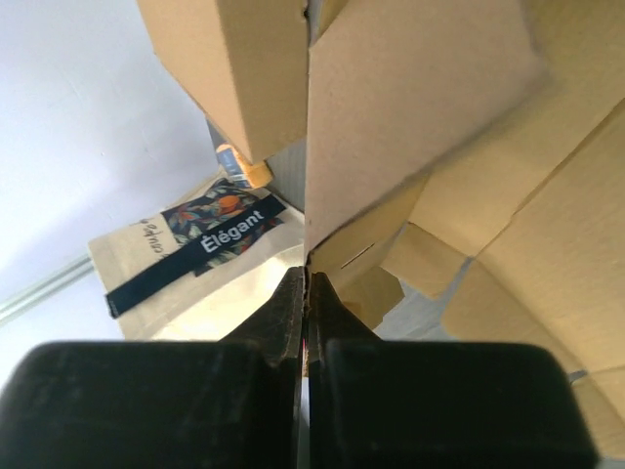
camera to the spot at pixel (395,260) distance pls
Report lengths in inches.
10.3
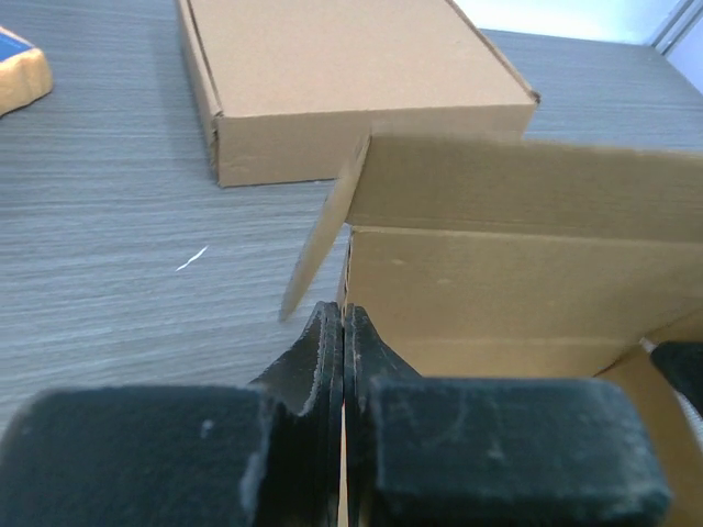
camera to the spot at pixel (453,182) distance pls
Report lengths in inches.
5.1
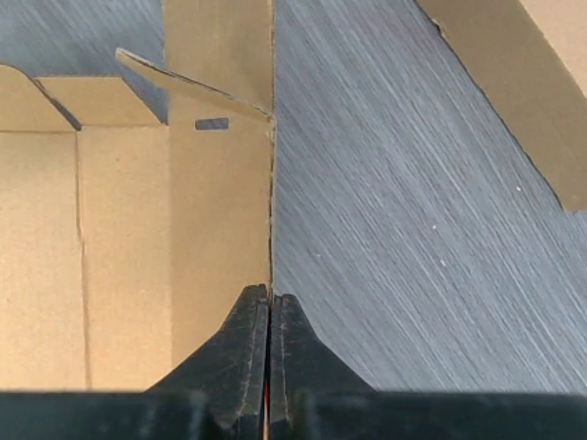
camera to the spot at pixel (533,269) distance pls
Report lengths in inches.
13.0
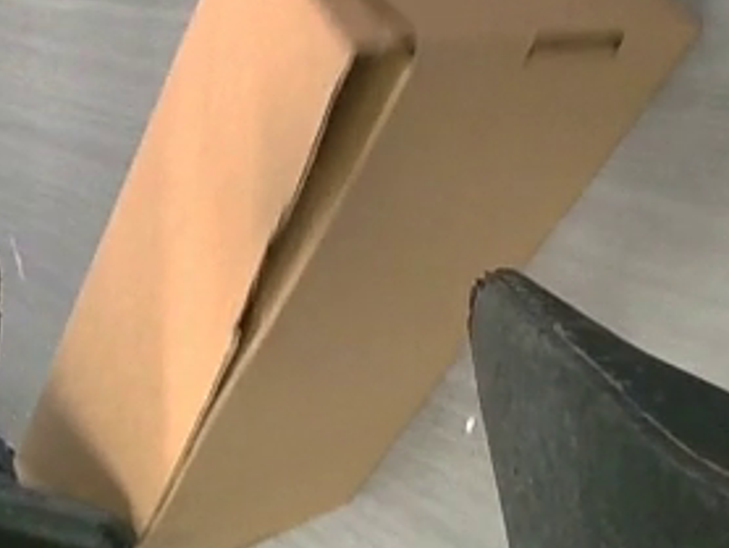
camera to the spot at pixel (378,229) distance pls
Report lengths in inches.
7.7
